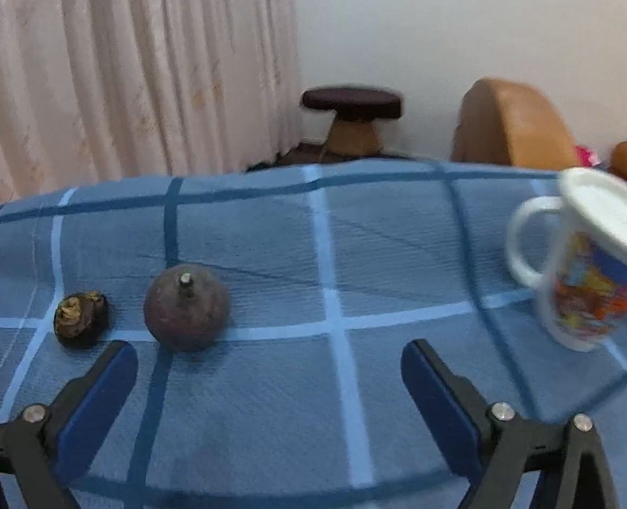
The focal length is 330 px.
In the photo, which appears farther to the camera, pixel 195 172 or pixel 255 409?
pixel 195 172

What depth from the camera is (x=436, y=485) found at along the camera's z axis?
11.8 centimetres

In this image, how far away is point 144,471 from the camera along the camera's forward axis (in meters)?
0.118

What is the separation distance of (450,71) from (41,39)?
7.376 feet

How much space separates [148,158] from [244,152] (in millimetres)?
791

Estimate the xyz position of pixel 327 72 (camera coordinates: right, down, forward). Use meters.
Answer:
(0.136, -1.313, 2.132)

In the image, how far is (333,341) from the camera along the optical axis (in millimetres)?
191

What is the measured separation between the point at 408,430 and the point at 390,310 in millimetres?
83

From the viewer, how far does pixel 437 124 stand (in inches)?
82.92

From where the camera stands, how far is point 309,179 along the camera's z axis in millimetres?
236

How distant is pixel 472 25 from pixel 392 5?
1.808ft

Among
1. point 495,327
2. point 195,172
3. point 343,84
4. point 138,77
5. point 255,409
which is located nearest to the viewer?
point 255,409

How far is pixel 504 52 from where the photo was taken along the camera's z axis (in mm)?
1609

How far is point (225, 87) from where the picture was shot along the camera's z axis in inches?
60.81

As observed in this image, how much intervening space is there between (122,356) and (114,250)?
14.9 cm

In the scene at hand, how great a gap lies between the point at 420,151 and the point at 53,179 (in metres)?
2.259

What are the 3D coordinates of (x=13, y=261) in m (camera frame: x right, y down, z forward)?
(-0.260, 0.007, 0.199)

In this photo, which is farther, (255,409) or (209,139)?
(209,139)

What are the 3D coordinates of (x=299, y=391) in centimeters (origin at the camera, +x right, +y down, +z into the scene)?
(-0.6, 7.2, 16.3)

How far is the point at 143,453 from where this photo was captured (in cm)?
12.6

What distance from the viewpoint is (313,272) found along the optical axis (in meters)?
0.218

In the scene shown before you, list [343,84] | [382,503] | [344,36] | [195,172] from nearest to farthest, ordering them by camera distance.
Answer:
[382,503]
[195,172]
[344,36]
[343,84]
